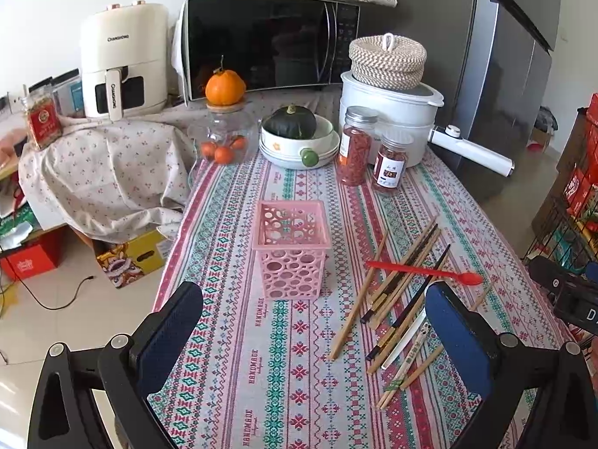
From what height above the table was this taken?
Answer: 28.5 centimeters
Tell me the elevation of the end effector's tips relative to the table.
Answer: 17.7 centimeters
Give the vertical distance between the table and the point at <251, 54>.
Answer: 21.7 centimeters
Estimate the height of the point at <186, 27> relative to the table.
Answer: 29.8 centimeters
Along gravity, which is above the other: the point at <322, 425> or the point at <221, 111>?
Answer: the point at <221, 111>
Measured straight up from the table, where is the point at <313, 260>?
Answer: 7.3 centimeters
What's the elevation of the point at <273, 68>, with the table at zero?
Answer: 17.8 centimeters
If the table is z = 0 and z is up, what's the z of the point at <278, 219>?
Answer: 7.2 centimeters
